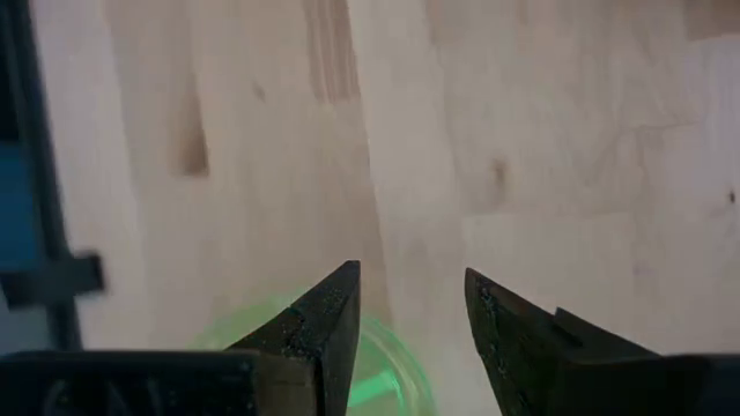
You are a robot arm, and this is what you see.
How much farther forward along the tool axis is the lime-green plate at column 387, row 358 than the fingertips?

Around 8.5 cm

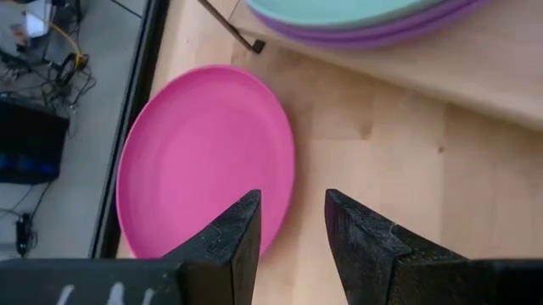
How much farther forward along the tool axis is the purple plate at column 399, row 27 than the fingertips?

Around 5.1 cm

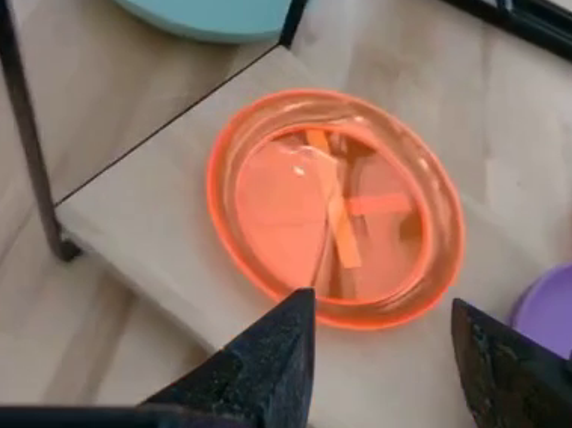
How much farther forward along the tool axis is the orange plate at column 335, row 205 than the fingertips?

Around 18.2 cm

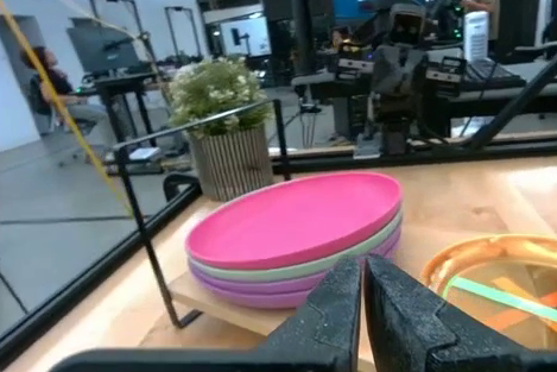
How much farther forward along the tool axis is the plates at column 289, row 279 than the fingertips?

Around 13.8 cm

